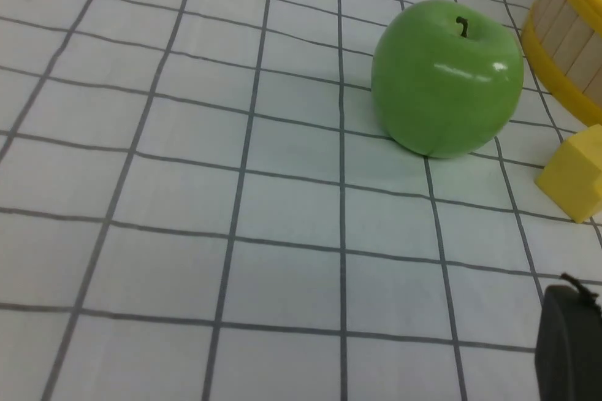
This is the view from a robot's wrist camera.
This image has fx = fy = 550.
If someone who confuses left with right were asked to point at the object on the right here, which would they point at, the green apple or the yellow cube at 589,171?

the green apple

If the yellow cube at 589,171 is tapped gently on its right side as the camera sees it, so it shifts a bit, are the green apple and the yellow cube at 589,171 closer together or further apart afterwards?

closer together

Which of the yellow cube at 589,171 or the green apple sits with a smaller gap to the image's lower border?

the yellow cube

